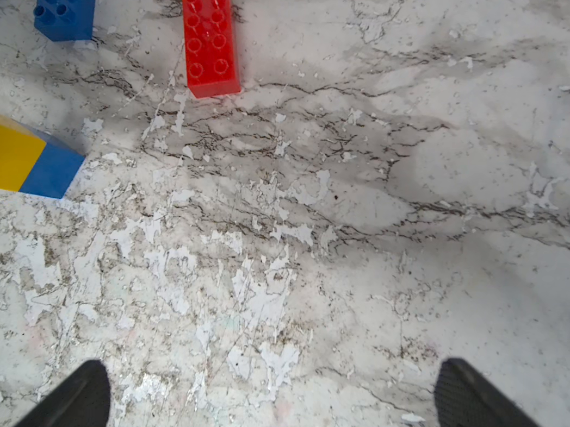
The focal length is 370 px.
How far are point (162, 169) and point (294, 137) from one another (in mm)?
91

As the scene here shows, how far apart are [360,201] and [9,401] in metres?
0.253

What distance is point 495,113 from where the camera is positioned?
0.233m

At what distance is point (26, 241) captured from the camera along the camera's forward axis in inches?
9.51

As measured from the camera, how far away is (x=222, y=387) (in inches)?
9.04

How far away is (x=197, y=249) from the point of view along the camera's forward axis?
236mm

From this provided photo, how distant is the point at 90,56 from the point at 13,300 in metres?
0.165

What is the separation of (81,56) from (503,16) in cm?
29.1

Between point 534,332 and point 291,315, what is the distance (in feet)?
0.450

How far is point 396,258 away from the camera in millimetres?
230

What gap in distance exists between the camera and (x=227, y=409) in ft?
0.750

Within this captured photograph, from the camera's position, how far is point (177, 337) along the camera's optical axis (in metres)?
0.233

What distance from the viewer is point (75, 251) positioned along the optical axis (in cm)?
23.9

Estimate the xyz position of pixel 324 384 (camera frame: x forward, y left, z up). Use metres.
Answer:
(0.227, -0.022, -0.092)

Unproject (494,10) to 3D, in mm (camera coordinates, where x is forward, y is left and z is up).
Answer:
(238, -136, 125)

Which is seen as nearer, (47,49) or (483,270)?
(483,270)

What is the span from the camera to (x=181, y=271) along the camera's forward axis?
23.5 centimetres

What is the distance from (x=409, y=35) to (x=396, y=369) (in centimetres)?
19.5

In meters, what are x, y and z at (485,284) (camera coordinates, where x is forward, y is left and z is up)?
(0.227, -0.117, -0.037)
